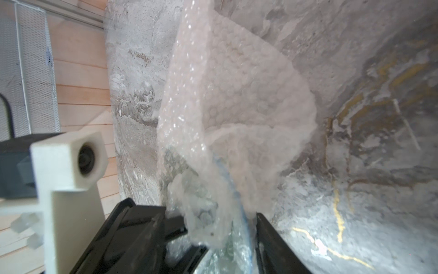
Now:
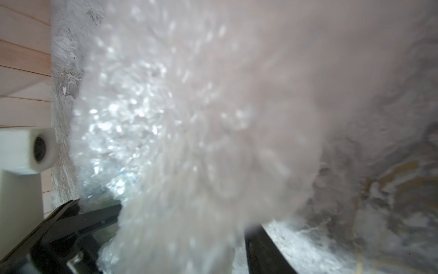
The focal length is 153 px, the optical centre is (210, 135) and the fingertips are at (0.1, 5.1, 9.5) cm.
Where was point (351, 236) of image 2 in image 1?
[326, 168]
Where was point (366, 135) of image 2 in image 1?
[322, 84]
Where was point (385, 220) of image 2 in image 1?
[348, 148]
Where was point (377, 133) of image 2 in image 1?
[329, 80]
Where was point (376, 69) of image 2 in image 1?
[320, 31]
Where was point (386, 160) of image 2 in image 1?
[339, 99]
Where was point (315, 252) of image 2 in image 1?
[303, 189]
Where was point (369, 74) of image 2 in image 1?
[315, 37]
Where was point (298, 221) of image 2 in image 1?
[286, 167]
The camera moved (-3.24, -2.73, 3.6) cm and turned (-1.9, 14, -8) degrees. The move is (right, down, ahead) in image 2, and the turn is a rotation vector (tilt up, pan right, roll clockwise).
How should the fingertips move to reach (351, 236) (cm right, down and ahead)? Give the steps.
In image 1: (326, 168)
Lens distortion: small
Corrected for the turn = (326, 168) rotated by (1.9, -14, 8) degrees = (271, 170)
Parallax in x = 271 − 351 = -80 px
Pixels from centre = 271 − 210 = 61 px
Depth = (focal length × move right − pixels from centre × move ahead) / parallax = (153 × (-3.24) − 61 × 3.6) / (-80) = (-495.72 − 219.6) / (-80) = -715.32 / (-80) = 8.9 cm
Right of the camera ≈ 8.3 cm
Down from the camera ≈ 5.5 cm
Offset = (right, down, depth) − fingertips = (8.3, 5.5, 8.9) − (0.1, 5.1, 9.5) = (8.2, 0.4, -0.6) cm
Between the fingers? no
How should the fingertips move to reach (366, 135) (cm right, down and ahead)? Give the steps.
In image 1: (322, 84)
Lens distortion: small
Corrected for the turn = (322, 84) rotated by (1.9, -14, 8) degrees = (279, 97)
Parallax in x = 279 − 366 = -87 px
Pixels from centre = 279 − 210 = 69 px
Depth = (focal length × move right − pixels from centre × move ahead) / parallax = (153 × (-3.24) − 69 × 3.6) / (-87) = (-495.72 − 248.4) / (-87) = -744.12 / (-87) = 8.6 cm
Right of the camera = (x − centre x) × depth / focal length = (366 − 210) × 8.6 / 153 = 8.8 cm
Down from the camera = (y − centre y) × depth / focal length = (135 − 135) × 8.6 / 153 = 0.0 cm
Offset = (right, down, depth) − fingertips = (8.8, 0.0, 8.6) − (0.1, 5.1, 9.5) = (8.7, -5.1, -0.9) cm
Between the fingers? no
